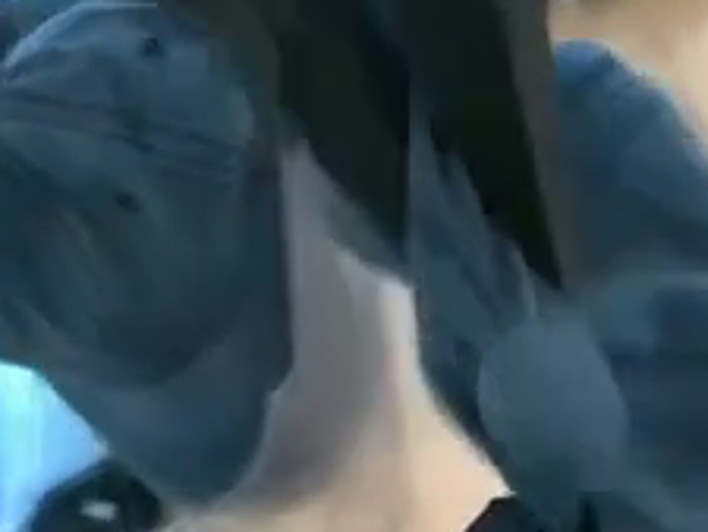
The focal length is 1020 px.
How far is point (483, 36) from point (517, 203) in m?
0.02

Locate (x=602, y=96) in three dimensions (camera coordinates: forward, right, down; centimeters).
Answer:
(13.2, 3.2, -2.2)

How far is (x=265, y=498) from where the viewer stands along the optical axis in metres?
0.51

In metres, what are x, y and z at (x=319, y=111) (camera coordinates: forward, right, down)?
(0.137, -0.004, -0.020)

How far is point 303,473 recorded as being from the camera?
1.635 feet

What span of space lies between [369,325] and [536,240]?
384 millimetres

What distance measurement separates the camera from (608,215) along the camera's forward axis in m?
0.13

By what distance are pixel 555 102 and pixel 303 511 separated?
397 mm

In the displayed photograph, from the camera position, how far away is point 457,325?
0.12m

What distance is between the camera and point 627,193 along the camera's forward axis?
132mm

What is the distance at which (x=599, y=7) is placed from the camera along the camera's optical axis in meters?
0.52

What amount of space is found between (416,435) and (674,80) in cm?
20.6

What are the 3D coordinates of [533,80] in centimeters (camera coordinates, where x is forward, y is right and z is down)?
(12.1, 2.2, -2.2)

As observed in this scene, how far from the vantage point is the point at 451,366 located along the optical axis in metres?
0.12

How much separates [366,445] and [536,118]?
1.246ft

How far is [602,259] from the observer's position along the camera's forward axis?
5.17 inches

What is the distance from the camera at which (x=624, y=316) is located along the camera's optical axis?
0.13 m

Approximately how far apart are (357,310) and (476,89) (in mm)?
390
